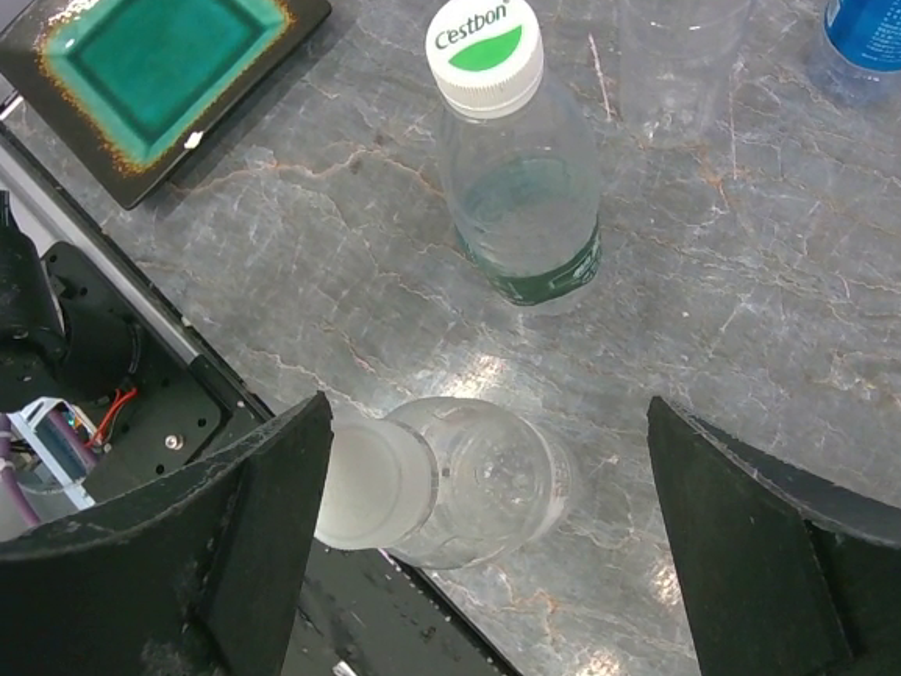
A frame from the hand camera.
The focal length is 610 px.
### Viewed in portrait after a clockwise quarter-turn, does the blue-labelled bottle located at [897, 7] lie toward the bottom or top?
Bottom.

### A robot reported the white cap located at [484, 38] as the less distant object compared with the blue-labelled bottle located at [897, 7]. Was that report accurate?
Yes.

### Mirror the photo across its vertical centre line. From the blue-labelled bottle located at [897, 7], which way is the white cap located at [484, 38] now, left or right?
Right.

